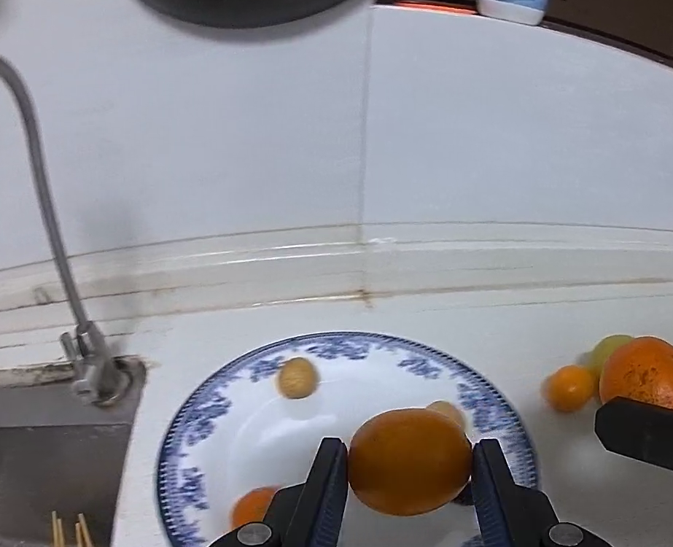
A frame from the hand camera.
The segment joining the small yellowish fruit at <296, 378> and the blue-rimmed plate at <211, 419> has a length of 6.1cm.
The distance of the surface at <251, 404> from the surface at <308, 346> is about 6.4cm.
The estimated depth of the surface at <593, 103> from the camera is 33.7cm.
